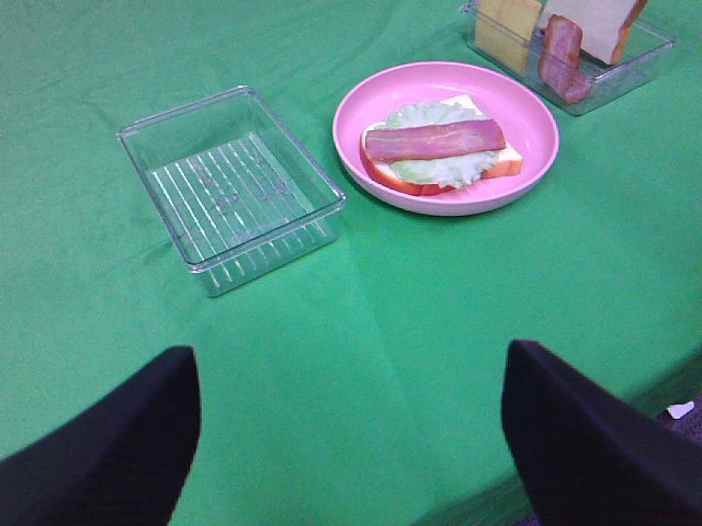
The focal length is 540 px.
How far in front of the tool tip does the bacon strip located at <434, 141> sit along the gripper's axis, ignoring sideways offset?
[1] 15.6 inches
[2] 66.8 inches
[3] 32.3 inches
[1]
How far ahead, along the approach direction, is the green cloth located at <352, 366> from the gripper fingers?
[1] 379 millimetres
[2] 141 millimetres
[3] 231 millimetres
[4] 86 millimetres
[3]
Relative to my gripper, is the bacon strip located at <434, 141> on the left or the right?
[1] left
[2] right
[2]
